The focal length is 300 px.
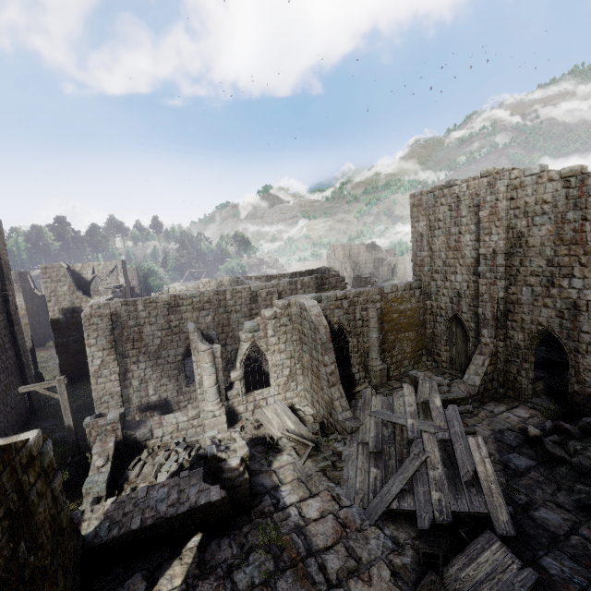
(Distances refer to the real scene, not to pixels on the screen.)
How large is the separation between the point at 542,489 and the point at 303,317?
1108 centimetres

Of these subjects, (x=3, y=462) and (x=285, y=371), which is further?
(x=285, y=371)

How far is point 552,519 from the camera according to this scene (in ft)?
29.1

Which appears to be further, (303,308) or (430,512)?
(303,308)

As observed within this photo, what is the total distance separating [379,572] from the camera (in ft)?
25.7

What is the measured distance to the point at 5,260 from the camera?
62.8 feet

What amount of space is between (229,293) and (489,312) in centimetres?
1499

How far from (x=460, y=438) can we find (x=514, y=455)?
9.85 ft

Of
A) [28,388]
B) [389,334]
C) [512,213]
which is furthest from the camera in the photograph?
[389,334]

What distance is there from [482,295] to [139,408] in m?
20.4

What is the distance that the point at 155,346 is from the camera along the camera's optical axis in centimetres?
1714

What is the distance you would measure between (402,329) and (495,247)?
7.19 m

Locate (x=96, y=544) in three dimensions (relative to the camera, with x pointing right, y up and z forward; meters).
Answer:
(-5.67, -7.09, 8.41)

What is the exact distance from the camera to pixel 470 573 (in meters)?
7.11

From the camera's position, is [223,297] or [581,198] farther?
[223,297]

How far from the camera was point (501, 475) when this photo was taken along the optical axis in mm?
9227

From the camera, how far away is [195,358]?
14266 millimetres

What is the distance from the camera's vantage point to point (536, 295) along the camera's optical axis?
14305 millimetres

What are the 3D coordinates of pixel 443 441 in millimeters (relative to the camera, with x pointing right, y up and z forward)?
(5431, -5363, 10828)

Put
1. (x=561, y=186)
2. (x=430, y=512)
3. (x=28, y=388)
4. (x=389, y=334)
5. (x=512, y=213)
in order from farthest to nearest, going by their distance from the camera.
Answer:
(x=389, y=334)
(x=512, y=213)
(x=561, y=186)
(x=28, y=388)
(x=430, y=512)

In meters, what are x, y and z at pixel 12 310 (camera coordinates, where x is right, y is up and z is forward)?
(-18.48, -0.99, 19.30)

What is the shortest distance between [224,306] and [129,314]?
5.29 m

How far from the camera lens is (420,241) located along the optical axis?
784 inches
